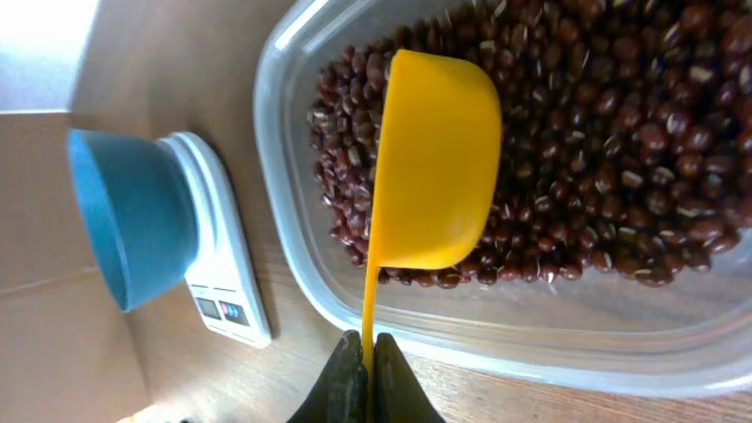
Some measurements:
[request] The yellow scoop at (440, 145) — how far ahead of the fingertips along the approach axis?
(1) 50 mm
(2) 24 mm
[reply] 2
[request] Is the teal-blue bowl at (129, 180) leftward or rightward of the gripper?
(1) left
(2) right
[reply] 1
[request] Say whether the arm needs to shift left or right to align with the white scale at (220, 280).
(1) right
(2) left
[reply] 2
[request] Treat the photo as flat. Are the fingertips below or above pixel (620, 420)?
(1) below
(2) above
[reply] 2
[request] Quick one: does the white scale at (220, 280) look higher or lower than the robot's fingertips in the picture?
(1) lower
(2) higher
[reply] 2
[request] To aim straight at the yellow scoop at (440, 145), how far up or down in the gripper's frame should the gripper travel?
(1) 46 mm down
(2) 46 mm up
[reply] 2
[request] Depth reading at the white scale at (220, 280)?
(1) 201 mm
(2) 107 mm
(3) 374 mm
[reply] 3
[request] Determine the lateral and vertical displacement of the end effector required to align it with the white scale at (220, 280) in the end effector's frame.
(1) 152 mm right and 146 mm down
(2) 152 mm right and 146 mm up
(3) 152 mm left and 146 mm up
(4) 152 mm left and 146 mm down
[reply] 4
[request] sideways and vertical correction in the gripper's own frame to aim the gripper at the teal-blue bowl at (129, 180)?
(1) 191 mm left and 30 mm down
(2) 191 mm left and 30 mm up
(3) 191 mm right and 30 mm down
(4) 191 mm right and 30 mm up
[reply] 1
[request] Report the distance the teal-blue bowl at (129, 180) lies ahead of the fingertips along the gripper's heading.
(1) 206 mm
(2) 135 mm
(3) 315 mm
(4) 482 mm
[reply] 1
